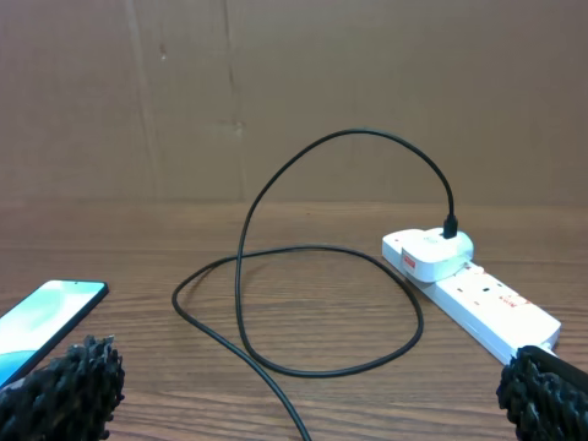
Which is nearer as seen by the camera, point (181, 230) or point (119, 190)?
point (181, 230)

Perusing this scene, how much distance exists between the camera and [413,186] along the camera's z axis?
0.608 metres

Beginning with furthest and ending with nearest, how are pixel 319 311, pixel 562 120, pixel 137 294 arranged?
pixel 562 120 > pixel 137 294 > pixel 319 311

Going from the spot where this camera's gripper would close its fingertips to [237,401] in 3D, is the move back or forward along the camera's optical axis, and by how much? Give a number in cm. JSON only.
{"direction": "forward", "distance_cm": 21.2}

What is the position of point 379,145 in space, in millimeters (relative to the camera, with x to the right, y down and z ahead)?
(129, -113, 589)

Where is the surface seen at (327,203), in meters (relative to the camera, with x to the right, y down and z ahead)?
(0.055, -0.026, 0.629)

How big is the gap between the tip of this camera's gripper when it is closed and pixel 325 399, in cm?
23.1

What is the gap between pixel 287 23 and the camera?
539mm

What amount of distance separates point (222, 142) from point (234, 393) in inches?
16.09

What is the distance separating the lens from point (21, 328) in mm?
386

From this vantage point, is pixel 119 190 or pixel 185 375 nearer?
pixel 185 375

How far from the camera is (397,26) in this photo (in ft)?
1.697

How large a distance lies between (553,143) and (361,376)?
1.509 ft

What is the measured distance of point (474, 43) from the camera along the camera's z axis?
510mm

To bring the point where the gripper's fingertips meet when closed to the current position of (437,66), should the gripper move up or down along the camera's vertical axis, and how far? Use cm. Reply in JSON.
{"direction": "up", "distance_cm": 24.5}

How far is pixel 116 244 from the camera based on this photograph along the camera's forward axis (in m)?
0.544

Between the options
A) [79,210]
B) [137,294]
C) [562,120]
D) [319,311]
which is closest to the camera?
[319,311]

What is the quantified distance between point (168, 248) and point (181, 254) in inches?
1.07

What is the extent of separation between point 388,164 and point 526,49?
0.236 meters

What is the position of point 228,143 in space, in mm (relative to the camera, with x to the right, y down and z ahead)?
(-100, -119, 624)

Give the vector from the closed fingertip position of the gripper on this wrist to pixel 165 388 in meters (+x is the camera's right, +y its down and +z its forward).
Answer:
(-0.107, 0.099, 0.227)

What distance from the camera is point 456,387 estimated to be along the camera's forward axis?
0.301 m

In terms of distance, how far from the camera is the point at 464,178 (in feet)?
1.934

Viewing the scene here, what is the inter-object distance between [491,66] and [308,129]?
0.881ft

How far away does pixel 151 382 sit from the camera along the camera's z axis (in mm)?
328

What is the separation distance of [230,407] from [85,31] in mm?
559

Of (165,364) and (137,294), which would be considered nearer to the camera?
(165,364)
